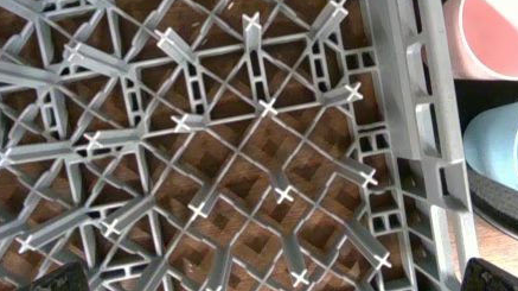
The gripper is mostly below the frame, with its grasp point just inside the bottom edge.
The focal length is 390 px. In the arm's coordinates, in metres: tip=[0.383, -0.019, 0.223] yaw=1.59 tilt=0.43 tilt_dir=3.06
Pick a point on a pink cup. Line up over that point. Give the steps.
Pink cup: pixel (510, 10)
Going straight down, the gripper lands at: (264, 178)
Error right in the picture ≈ 0.163 m
Error up in the picture ≈ 0.122 m
Picture right, in the arm's axes = (cos(yaw), sin(yaw)) = (cos(1.59), sin(1.59)) = (-0.019, 1.000)
Picture up, in the arm's axes = (-sin(yaw), cos(yaw)) = (-1.000, -0.019)
Move = error right × picture right + error up × picture up = 0.163 × (-0.019, 1.000) + 0.122 × (-1.000, -0.019) = (-0.125, 0.161) m
Target = tip + move = (0.383, -0.019) + (-0.125, 0.161) = (0.258, 0.142) m
Length of the move = √((-0.125)² + 0.161²) = 0.204 m
Lined up already (within 0.02 m)? 0.204 ≥ 0.02, so no
